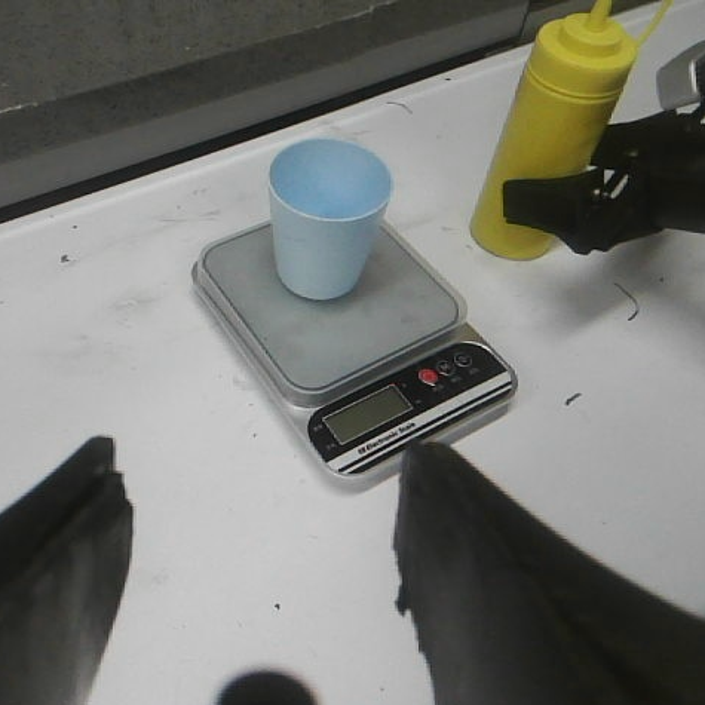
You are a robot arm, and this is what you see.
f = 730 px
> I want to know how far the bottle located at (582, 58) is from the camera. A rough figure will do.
It's roughly 44 cm from the lens.
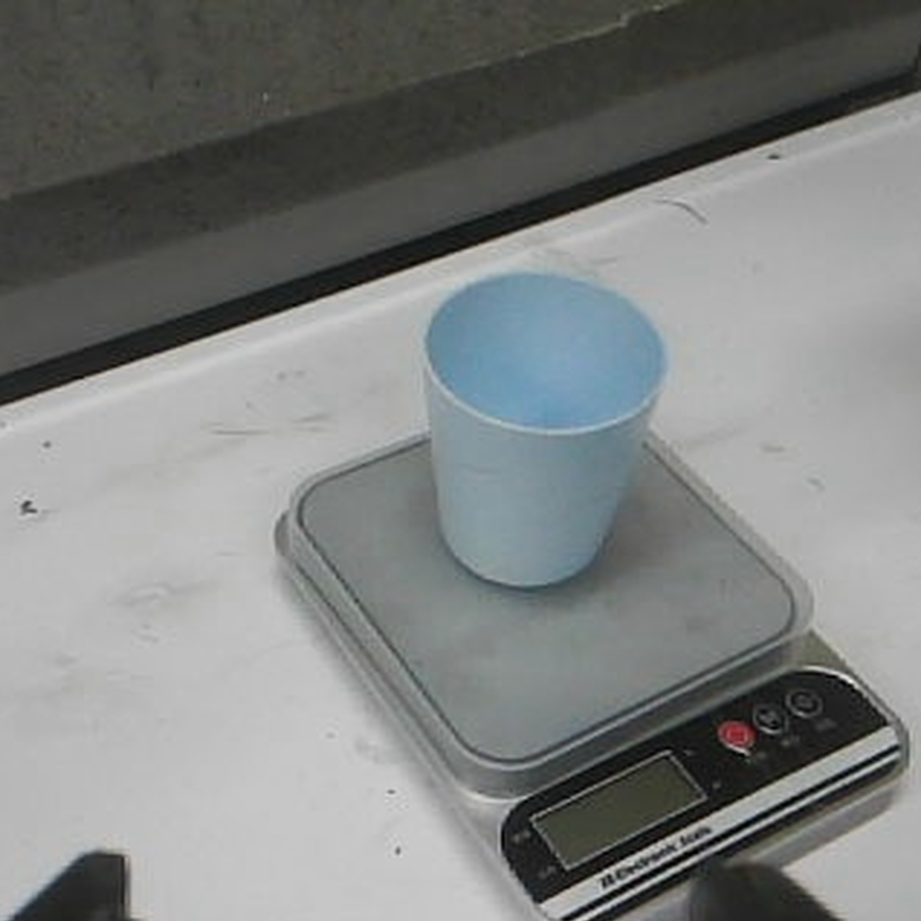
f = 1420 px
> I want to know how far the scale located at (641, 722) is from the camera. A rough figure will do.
It's roughly 45 cm from the lens.
